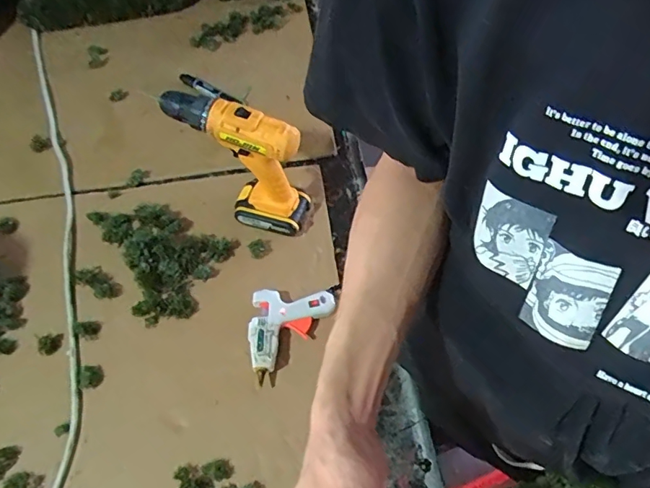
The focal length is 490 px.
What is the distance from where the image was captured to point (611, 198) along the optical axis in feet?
0.864

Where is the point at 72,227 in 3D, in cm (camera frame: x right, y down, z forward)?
(-41.7, -2.7, 83.8)

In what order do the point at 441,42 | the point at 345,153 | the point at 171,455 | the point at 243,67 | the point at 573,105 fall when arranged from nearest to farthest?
1. the point at 573,105
2. the point at 441,42
3. the point at 171,455
4. the point at 345,153
5. the point at 243,67

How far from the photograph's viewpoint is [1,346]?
73.3 cm

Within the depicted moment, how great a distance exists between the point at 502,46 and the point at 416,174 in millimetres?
169

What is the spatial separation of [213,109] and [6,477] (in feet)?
1.720

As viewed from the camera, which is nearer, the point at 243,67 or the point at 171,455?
the point at 171,455

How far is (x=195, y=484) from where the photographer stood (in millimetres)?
604

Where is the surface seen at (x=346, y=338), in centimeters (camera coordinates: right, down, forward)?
(1.7, 7.2, 37.5)

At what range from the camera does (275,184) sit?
71.9 centimetres

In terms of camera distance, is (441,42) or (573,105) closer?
(573,105)

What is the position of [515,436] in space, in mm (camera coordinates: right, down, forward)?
(172, 174, 440)

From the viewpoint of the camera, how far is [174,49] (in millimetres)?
1046

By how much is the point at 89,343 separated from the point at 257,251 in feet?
0.887

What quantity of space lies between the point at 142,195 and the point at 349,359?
0.616 metres

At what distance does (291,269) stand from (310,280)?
0.034m

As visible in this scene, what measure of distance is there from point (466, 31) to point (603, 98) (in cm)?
8.5

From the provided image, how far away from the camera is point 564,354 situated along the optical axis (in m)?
0.333

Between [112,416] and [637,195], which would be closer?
[637,195]

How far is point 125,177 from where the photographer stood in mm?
910

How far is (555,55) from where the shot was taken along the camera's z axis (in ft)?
0.793

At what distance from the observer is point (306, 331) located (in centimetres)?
69.1

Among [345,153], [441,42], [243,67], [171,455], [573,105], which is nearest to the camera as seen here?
[573,105]
